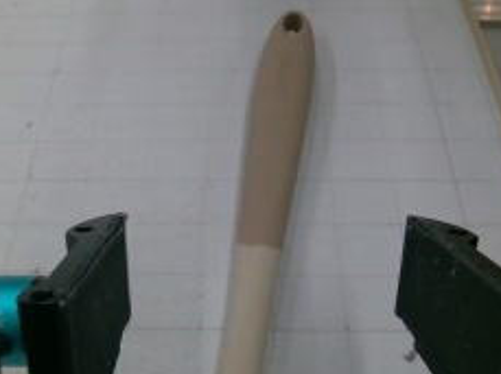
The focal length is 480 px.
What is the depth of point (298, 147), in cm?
17.7
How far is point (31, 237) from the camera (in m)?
0.175
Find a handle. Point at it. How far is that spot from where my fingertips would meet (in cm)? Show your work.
Where the fingertips would meet: at (259, 256), depth ≈ 11.4 cm
Handle: at (270, 182), depth ≈ 16.6 cm
Forward = object depth - fingertip depth = 16.6 - 11.4 = 5.2 cm
Right of the fingertips ≈ 0.8 cm
Down from the fingertips ≈ -2.2 cm
Straight-line distance = √(forward² + right² + down²) = √(5.2² + 0.8² + (-2.2)²) = 5.7 cm
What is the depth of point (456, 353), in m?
0.089
